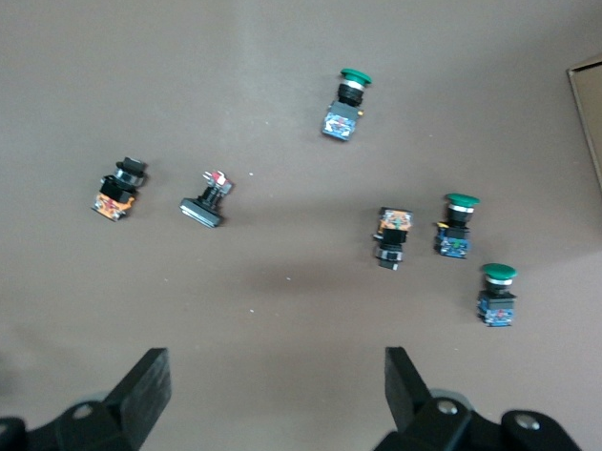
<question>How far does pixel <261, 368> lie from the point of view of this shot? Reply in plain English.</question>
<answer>Pixel <261, 368> has a depth from the camera of 513 mm.</answer>
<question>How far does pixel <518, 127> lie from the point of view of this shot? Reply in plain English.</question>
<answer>Pixel <518, 127> has a depth from the camera of 454 mm.</answer>
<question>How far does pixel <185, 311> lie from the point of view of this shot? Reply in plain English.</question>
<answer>Pixel <185, 311> has a depth from the camera of 496 mm.</answer>
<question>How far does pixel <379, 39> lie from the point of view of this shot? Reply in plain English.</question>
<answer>Pixel <379, 39> has a depth from the camera of 434 mm.</answer>
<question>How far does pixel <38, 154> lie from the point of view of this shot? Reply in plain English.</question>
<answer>Pixel <38, 154> has a depth from the camera of 456 mm.</answer>
